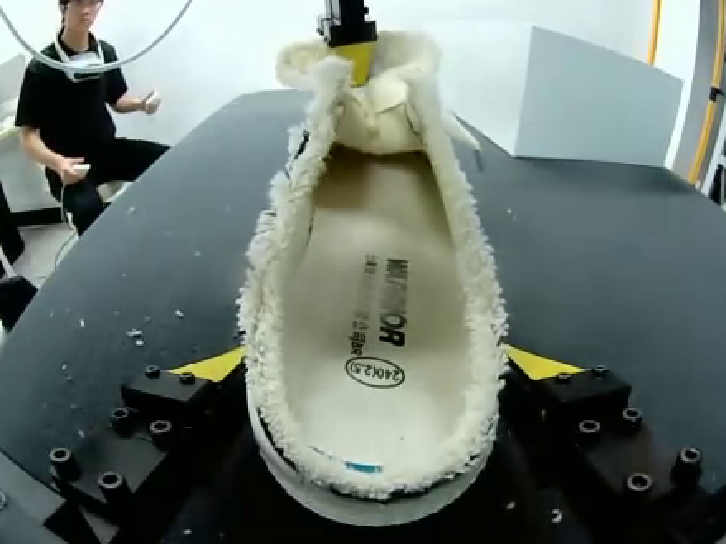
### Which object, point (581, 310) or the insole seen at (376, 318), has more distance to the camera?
Point (581, 310)

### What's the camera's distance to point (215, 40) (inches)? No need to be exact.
44 in

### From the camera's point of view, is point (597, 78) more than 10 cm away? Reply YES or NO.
YES

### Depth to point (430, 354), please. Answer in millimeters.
96 mm

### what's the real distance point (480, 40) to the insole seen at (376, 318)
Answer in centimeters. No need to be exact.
40 cm

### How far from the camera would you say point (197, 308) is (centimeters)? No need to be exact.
15 cm

